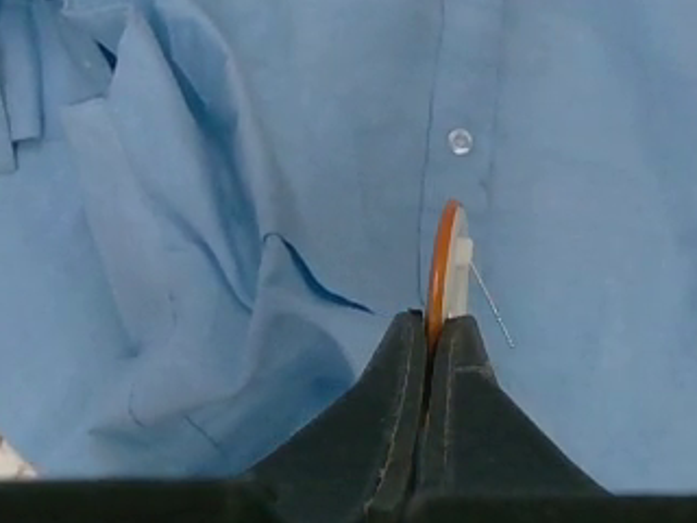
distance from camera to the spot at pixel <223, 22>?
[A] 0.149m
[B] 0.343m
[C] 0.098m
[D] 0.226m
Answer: [B]
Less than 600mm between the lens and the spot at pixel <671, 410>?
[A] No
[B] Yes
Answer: [B]
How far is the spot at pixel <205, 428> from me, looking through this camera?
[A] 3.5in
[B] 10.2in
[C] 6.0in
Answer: [B]
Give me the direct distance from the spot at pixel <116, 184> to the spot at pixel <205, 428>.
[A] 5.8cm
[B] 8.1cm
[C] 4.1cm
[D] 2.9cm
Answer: [B]
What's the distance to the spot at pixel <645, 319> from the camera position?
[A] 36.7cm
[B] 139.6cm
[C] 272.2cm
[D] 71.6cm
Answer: [A]
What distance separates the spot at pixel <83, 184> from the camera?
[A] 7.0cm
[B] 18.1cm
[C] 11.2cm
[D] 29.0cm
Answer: [D]
